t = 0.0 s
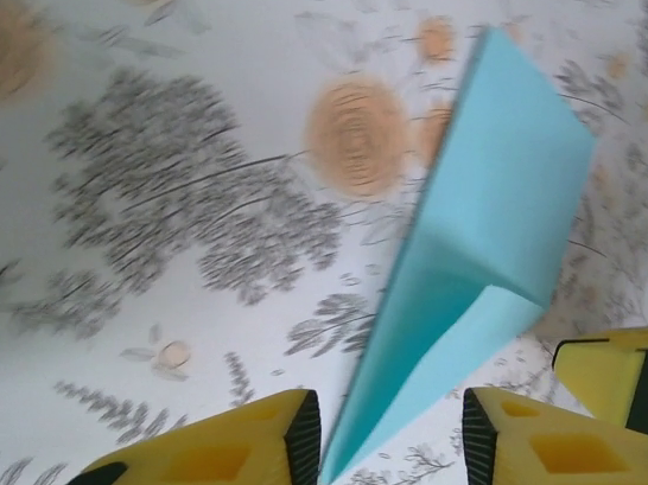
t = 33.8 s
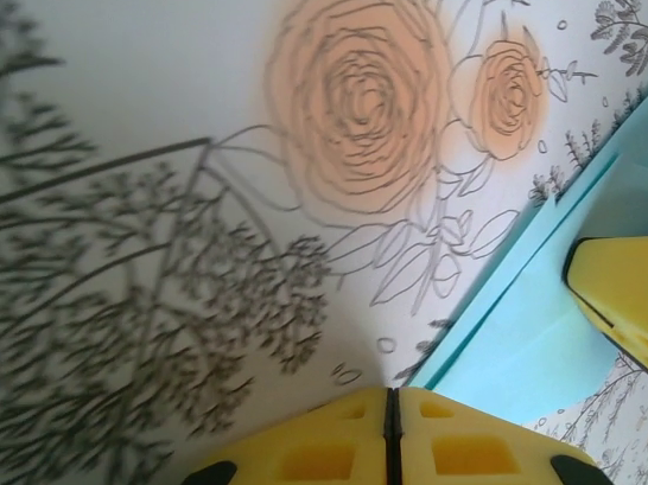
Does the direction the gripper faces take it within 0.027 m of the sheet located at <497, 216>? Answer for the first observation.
no

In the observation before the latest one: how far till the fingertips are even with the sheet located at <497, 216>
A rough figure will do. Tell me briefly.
0.12 m forward.

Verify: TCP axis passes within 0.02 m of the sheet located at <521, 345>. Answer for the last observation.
no

